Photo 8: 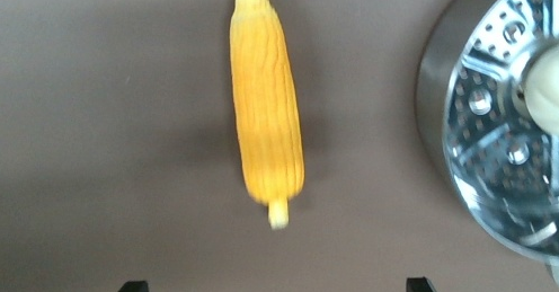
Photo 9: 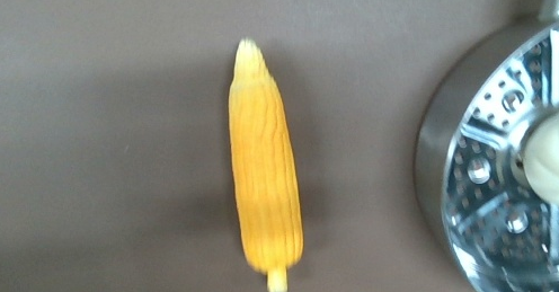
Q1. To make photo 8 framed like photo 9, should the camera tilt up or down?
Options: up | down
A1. up

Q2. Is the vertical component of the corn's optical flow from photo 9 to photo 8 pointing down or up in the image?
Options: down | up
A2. up

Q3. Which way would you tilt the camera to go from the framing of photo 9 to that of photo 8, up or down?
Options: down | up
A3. down

